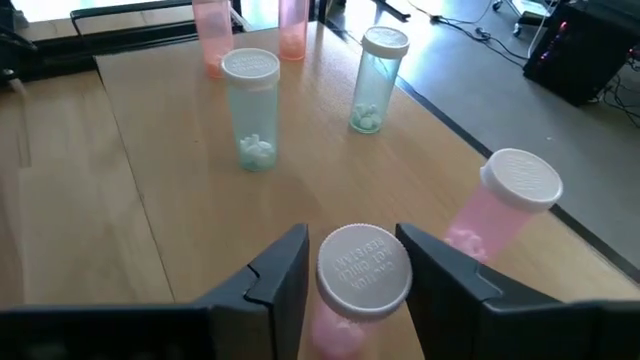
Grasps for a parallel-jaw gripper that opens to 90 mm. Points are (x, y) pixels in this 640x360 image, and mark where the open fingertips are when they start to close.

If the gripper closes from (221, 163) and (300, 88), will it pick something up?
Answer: Yes

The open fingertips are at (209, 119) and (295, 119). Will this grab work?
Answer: Yes

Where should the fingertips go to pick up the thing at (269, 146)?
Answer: [[205, 116], [298, 114]]

